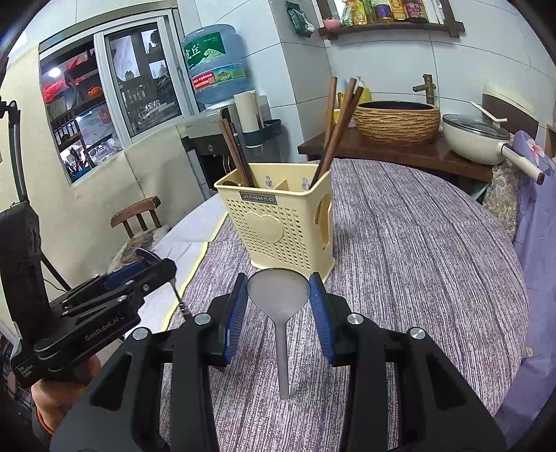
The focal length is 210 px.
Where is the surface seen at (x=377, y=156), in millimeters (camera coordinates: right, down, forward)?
(343, -235, 662)

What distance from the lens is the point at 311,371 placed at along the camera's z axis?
0.194 m

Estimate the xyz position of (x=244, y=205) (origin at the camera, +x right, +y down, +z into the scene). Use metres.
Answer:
(-0.042, -0.023, 0.262)

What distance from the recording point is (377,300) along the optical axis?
0.803ft

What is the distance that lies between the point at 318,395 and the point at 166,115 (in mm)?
1216

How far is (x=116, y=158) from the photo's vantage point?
72.2 cm

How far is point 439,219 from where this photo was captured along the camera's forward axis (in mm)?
328

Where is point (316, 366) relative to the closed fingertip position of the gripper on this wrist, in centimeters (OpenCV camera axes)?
(4.1, 12.2, 6.8)

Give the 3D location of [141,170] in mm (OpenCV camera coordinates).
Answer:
(-642, -253, 832)

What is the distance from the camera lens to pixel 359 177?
522mm

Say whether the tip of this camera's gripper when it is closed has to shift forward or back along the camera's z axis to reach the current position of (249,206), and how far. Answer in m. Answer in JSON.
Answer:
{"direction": "forward", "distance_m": 0.126}

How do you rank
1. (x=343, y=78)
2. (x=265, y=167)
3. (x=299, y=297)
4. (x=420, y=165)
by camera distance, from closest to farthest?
(x=299, y=297) < (x=265, y=167) < (x=420, y=165) < (x=343, y=78)

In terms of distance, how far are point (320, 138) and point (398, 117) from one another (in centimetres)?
39.8

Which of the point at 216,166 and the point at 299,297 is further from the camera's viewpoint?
the point at 216,166

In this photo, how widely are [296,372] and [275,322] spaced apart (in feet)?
0.463

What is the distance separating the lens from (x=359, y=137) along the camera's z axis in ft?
2.663

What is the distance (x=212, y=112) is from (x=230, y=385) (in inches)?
34.41

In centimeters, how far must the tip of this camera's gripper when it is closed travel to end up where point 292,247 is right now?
13.8

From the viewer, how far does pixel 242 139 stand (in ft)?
2.735

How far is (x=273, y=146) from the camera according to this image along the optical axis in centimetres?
98.3

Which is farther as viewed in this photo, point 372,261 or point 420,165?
point 420,165

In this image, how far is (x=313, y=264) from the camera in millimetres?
265

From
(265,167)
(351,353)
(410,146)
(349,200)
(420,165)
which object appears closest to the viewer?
(351,353)

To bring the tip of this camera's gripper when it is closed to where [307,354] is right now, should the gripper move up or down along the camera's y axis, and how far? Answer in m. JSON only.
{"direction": "down", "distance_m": 0.113}

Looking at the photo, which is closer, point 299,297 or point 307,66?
point 299,297

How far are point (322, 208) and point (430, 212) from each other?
276mm

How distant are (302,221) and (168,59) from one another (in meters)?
1.170
